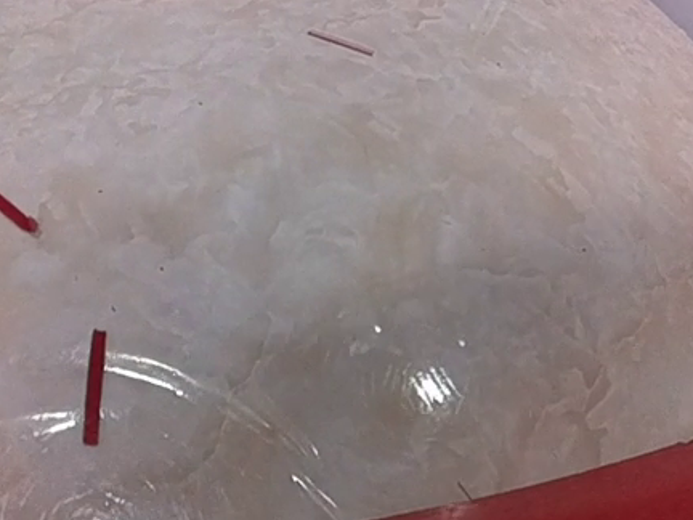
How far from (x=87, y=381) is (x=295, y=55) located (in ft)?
0.591

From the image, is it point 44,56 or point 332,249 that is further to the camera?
point 44,56

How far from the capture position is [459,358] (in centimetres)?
19.0

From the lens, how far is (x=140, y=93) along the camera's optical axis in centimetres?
22.8

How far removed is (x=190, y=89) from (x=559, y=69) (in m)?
0.220

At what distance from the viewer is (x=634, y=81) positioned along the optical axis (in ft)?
1.134

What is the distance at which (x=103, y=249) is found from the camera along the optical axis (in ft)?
0.600

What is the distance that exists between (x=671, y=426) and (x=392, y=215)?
5.56 inches

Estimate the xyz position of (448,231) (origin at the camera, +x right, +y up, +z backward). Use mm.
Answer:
(40, 11, -222)

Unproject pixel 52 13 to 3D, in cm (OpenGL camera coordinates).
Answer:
(-15.4, 12.7, -24.8)

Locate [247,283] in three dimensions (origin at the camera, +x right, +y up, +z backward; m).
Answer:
(-0.033, -0.008, -0.189)

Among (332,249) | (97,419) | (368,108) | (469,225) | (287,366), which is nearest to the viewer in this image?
(97,419)

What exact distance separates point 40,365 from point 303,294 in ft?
0.295

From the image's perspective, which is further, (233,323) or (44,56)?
(44,56)

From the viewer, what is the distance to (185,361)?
0.551 feet

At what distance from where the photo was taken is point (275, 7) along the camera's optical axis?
286 mm

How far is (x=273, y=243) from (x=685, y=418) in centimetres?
17.9

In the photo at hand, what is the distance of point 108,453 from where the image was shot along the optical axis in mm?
147

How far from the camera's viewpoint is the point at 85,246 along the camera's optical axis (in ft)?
0.597

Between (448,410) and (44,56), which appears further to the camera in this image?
(44,56)

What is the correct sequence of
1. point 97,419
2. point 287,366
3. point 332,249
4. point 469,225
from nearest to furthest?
point 97,419 → point 287,366 → point 332,249 → point 469,225

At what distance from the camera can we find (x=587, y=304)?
8.60 inches

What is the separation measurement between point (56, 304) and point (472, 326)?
0.143 meters
